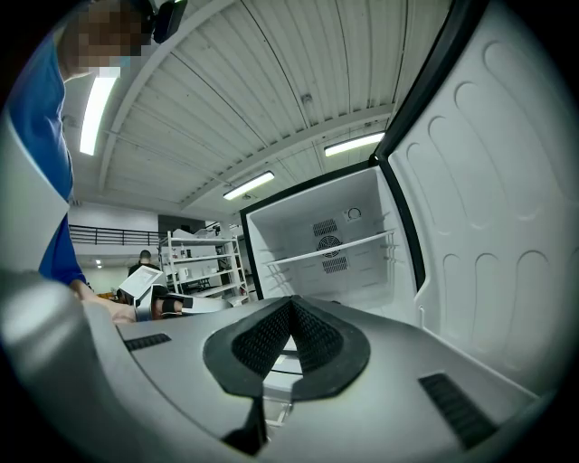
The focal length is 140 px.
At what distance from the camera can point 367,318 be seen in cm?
6.2

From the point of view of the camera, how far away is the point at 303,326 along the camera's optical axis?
0.085m

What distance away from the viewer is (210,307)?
163 mm

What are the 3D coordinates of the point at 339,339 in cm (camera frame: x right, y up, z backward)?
(2.4, -5.3, -5.4)

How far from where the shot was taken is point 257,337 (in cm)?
6.6

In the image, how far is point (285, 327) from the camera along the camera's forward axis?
9.4cm

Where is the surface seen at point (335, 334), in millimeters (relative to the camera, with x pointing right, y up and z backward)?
(23, -53, -58)

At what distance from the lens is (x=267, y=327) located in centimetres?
7.4

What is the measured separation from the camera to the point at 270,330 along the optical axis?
77 millimetres

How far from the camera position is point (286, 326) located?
0.312ft

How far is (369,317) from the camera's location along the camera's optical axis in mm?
63
